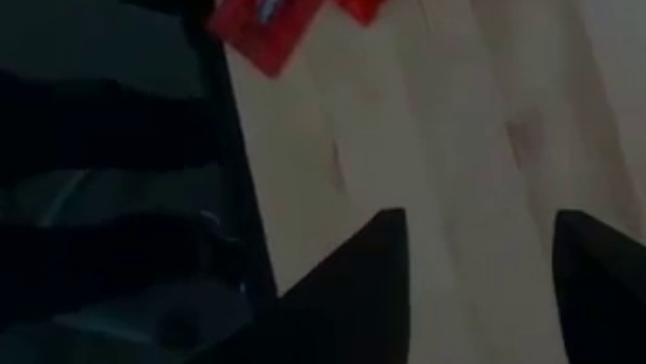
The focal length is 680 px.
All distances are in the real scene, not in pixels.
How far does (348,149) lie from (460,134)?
0.06m

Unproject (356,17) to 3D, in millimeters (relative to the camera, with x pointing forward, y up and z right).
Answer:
(360, 88, 18)

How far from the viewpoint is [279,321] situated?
7.0 cm

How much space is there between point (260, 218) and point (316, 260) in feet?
0.14

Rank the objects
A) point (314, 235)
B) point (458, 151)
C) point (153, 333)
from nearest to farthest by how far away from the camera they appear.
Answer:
point (458, 151), point (314, 235), point (153, 333)

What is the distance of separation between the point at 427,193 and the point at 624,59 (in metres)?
0.12

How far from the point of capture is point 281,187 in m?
0.39

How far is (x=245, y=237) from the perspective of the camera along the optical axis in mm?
398

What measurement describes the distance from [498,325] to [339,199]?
0.346 ft

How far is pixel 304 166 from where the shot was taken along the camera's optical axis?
0.38 meters

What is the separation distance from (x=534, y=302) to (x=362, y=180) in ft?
0.35

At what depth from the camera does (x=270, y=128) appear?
391 mm

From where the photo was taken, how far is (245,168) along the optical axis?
15.65 inches

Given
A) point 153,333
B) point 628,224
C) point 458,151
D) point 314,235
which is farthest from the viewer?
point 153,333

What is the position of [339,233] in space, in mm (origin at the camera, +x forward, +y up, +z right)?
(370, -27, 10)

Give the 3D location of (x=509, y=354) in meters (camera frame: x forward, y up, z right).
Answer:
(0.325, -0.083, 0.090)

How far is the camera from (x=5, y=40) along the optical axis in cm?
170.6

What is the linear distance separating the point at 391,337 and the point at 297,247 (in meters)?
0.30

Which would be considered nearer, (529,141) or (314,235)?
(529,141)

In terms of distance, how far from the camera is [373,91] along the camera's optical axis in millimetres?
359

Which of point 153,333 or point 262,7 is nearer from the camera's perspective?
point 262,7

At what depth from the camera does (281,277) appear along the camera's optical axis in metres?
0.39

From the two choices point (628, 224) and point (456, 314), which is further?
point (456, 314)
